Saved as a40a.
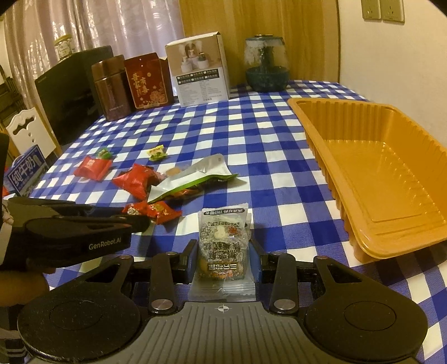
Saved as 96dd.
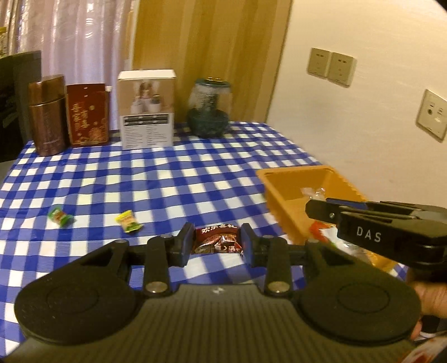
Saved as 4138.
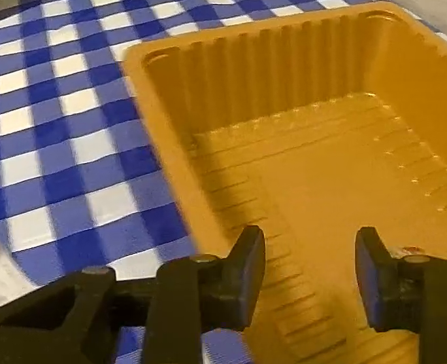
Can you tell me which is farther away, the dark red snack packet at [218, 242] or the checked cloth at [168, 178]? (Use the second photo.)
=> checked cloth
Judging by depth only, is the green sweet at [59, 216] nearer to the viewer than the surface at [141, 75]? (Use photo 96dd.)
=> yes
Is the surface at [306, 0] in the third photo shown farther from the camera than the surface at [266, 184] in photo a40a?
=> yes
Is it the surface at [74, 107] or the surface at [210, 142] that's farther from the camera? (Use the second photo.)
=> surface at [210, 142]
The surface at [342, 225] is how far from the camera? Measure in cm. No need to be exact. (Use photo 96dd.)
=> 12
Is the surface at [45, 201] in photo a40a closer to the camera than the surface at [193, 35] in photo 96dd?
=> yes
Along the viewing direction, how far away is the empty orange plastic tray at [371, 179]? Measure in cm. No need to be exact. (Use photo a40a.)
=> 22
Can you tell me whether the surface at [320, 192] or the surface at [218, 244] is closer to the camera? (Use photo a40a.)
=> surface at [218, 244]
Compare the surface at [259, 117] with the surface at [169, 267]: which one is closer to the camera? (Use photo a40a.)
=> surface at [169, 267]
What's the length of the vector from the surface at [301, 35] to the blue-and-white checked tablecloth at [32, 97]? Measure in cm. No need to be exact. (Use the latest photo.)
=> 22
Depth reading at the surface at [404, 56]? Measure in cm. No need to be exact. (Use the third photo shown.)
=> 33
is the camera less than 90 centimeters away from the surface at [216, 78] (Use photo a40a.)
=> yes
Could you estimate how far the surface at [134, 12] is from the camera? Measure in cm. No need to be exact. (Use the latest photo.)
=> 46
